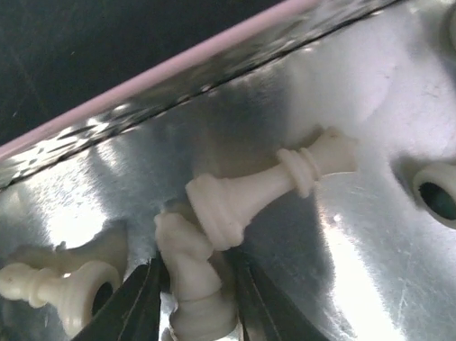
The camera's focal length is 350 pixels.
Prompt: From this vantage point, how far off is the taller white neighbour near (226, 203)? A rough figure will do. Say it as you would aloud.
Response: eight centimetres

